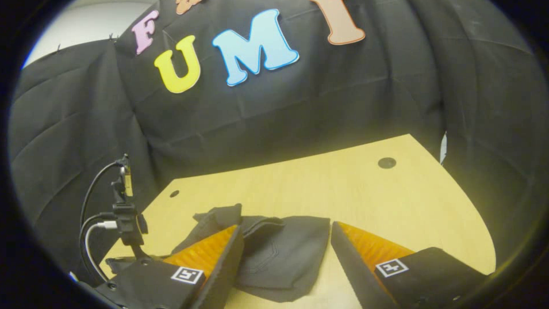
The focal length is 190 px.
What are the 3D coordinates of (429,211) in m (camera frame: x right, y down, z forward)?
(0.342, 0.151, 0.284)

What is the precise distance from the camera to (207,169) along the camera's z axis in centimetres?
101.9

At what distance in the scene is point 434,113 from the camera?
0.60 meters

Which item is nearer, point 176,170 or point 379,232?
point 379,232

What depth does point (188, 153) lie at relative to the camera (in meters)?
1.01

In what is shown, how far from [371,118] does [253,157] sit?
589mm

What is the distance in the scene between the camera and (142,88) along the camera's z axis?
914 mm

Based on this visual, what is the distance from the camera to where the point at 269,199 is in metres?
0.56

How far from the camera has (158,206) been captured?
0.74 m

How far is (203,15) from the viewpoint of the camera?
64.9 cm

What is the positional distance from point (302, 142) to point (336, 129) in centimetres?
16.7

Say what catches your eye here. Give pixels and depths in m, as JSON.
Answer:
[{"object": "jeans", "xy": [276, 262], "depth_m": 0.309}]

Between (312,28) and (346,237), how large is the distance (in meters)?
0.82

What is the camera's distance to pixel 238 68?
2.427 feet

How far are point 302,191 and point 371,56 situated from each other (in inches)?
26.03

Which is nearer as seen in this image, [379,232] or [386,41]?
[379,232]

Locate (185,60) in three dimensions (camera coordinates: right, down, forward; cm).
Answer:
(-48.4, -55.7, 78.4)

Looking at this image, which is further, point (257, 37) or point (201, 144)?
point (201, 144)
